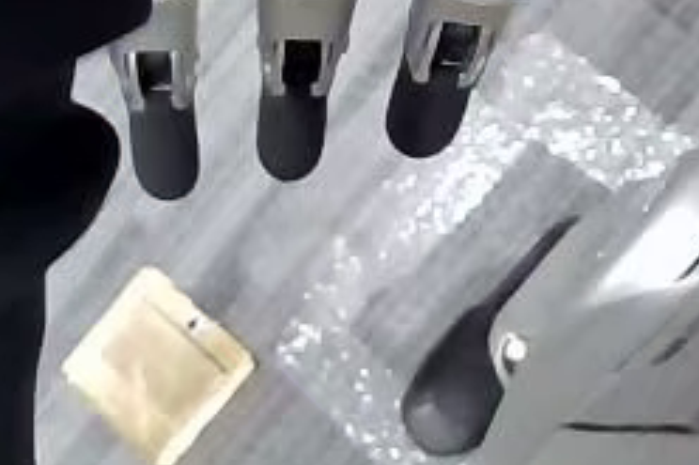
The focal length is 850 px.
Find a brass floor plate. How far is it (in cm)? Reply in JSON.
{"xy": [159, 364], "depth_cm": 65.4}
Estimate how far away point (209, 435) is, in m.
0.646
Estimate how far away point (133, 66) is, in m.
0.164
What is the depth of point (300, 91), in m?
0.176
